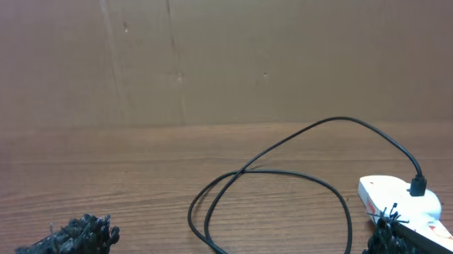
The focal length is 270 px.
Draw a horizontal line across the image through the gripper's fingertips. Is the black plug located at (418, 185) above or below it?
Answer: In the image, the black plug located at (418, 185) is above the gripper's fingertips.
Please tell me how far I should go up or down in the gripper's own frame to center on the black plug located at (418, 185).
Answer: The TCP, moving up or down in the tool frame to center on the black plug located at (418, 185), needs to go 10.2 cm down.
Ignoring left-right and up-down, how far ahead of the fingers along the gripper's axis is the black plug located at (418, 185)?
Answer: Only counting the approach direction, the black plug located at (418, 185) is forward of the fingertip plane by 16.6 cm.
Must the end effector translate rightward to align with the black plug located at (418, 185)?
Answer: Yes.
